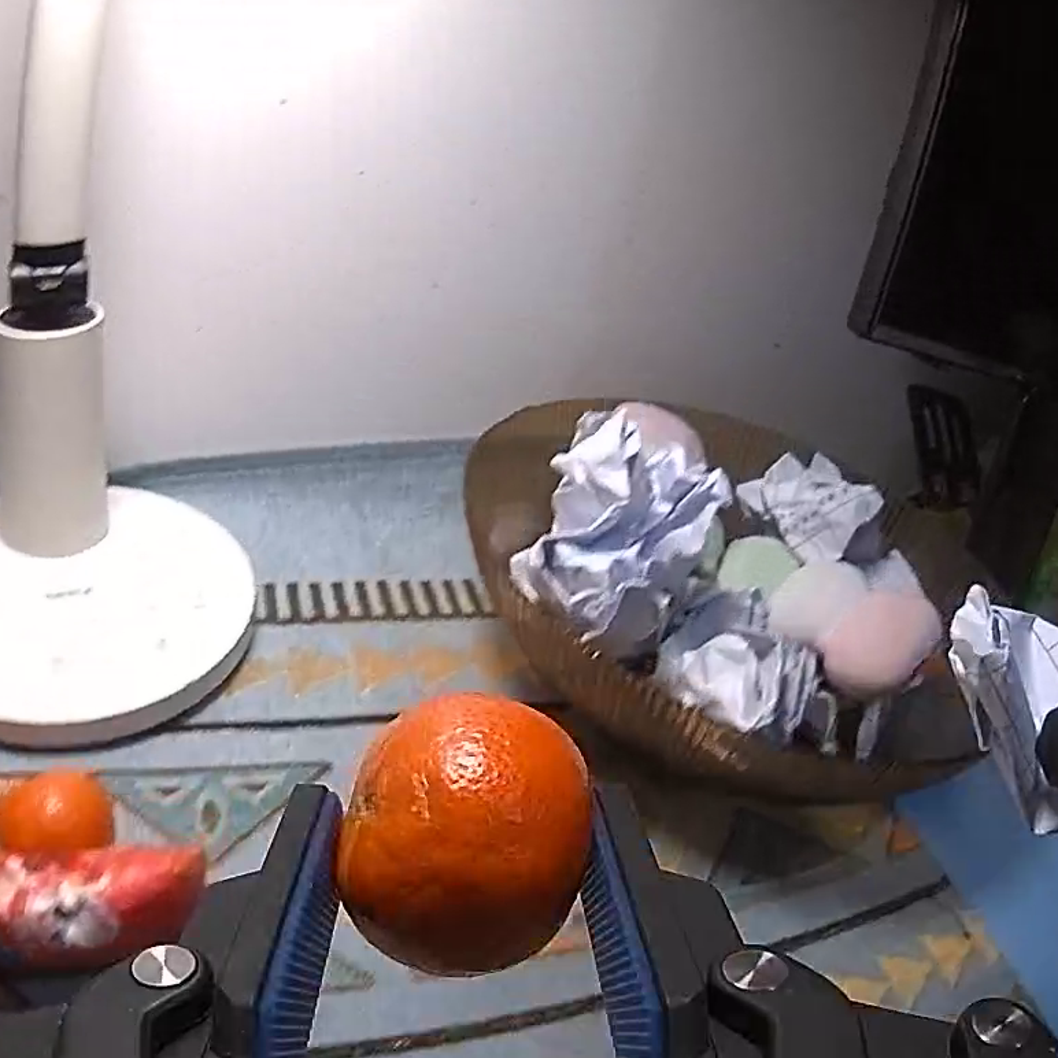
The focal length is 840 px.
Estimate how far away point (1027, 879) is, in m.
0.300
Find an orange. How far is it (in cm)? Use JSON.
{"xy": [465, 836], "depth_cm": 9.4}
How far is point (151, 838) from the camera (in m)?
0.253
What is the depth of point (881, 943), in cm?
26.5
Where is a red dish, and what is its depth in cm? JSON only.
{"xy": [54, 912], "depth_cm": 18.0}
